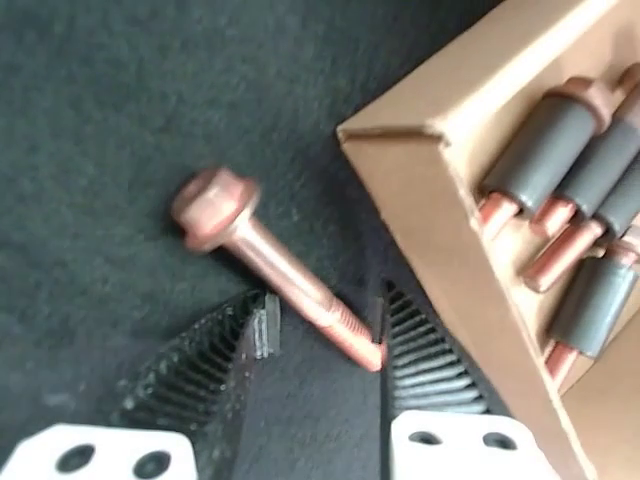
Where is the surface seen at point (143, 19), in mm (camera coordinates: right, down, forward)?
(-37, -47, 101)

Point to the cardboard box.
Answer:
(440, 200)

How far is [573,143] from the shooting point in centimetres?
15.6

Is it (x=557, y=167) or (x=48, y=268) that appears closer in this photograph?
(x=48, y=268)

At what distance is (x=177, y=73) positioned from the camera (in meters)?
0.107

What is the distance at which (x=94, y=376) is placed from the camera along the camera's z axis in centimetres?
11.5

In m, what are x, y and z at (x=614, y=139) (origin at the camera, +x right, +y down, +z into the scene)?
(0.112, -0.035, 0.168)

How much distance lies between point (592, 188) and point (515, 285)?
50mm

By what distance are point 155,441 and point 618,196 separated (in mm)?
184

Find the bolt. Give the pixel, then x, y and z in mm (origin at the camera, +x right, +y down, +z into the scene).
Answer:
[265, 250], at (-12, 4, 117)

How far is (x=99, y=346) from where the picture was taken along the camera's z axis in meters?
0.114

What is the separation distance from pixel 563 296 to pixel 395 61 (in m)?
0.144

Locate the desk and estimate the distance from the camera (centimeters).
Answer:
(111,90), 10.2 centimeters

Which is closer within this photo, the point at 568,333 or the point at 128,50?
the point at 128,50

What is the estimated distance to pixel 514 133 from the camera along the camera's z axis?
16.8cm

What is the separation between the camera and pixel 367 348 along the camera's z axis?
0.492ft

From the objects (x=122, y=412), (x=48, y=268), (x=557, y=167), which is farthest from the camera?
(x=557, y=167)

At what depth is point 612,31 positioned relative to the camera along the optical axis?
176 millimetres

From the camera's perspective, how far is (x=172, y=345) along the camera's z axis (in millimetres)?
95

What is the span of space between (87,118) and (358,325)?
9.7 centimetres
